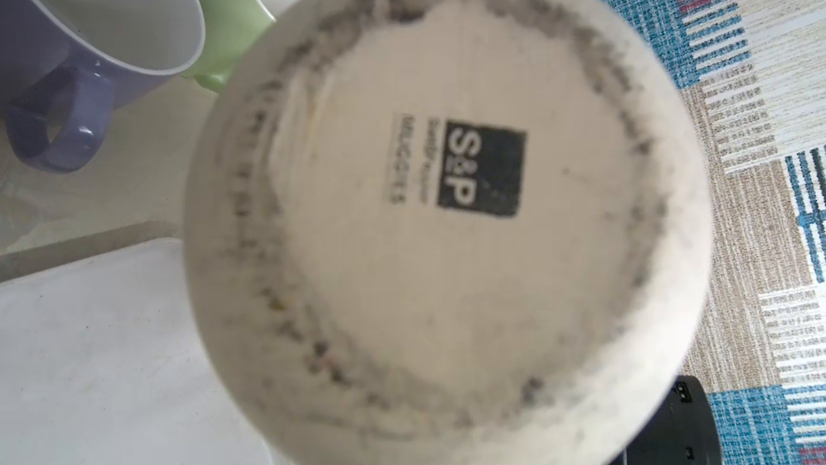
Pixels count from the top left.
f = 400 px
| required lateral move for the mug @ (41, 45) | left |
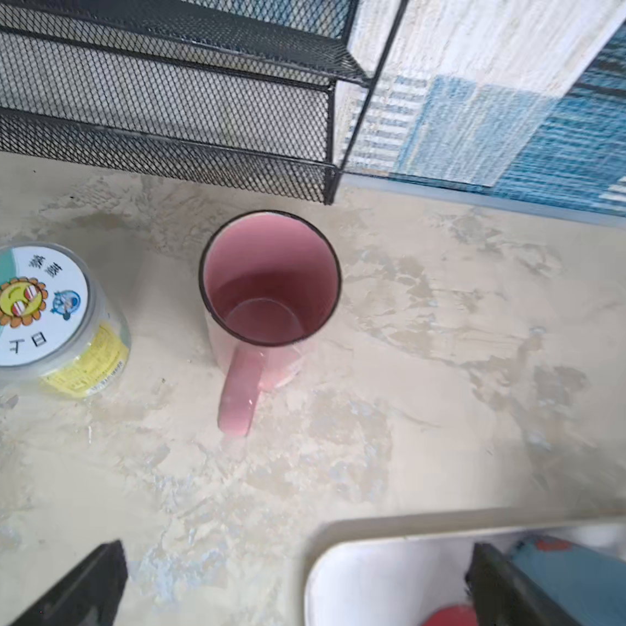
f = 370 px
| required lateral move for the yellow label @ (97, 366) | left |
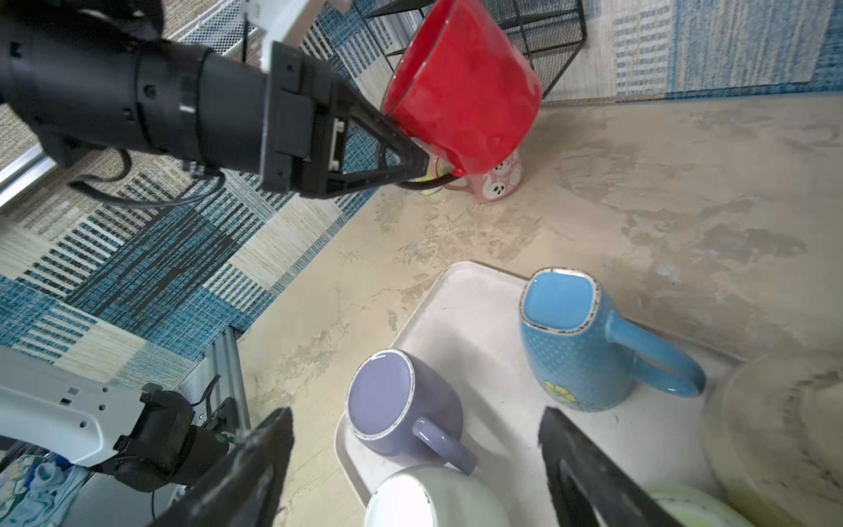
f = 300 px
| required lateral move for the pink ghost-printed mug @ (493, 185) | right |
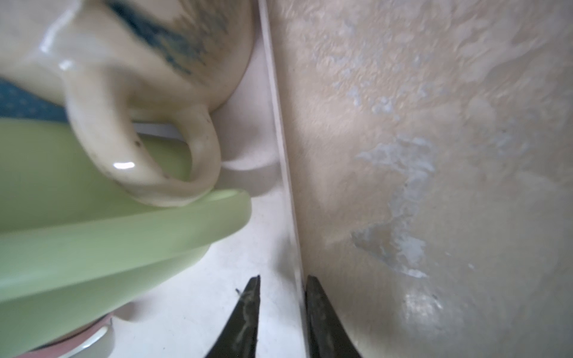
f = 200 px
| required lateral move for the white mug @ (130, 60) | left |
